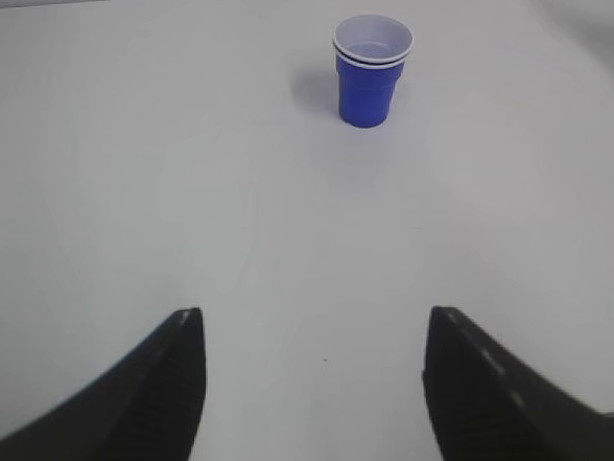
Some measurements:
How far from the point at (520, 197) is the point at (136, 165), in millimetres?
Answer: 335
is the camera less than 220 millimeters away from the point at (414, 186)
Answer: no
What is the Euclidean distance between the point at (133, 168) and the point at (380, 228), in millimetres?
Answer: 223
